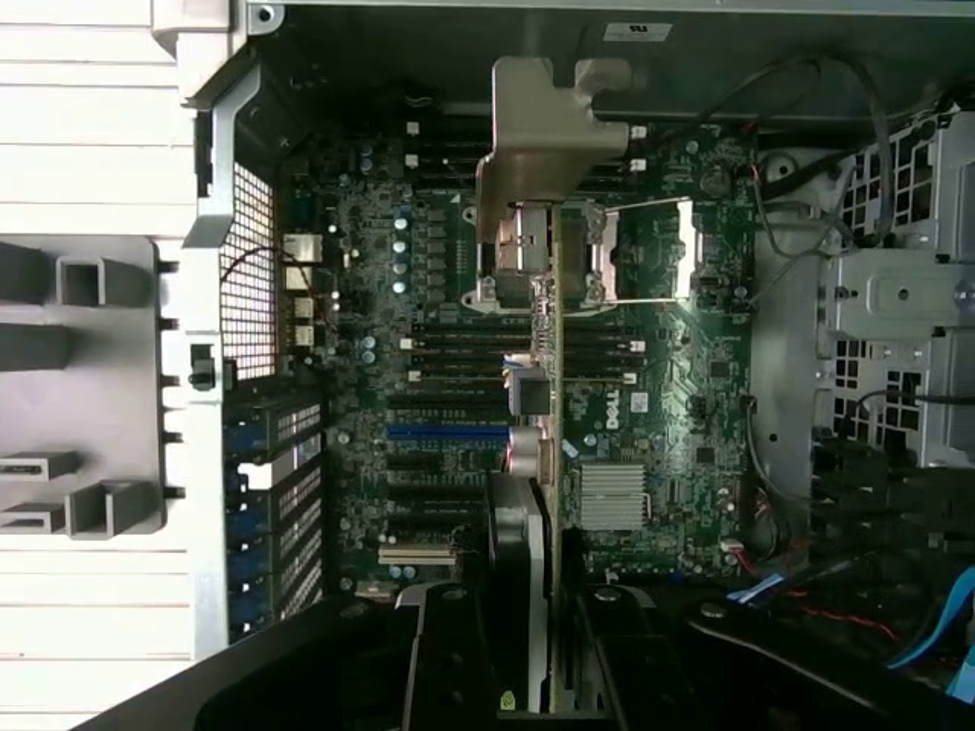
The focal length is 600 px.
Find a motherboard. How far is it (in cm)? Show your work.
Position in the image: (418, 335)
Opposite edges: (306, 360), (748, 360)
Span in pixels = 748 - 306 = 442 px
Real span: about 29.5 cm
Depth = focal length * real span / span in pixels = 600 * 29.5 / 442 = 40.0 cm
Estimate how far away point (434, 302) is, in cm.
39.3
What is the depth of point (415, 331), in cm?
38.5
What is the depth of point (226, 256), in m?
0.289
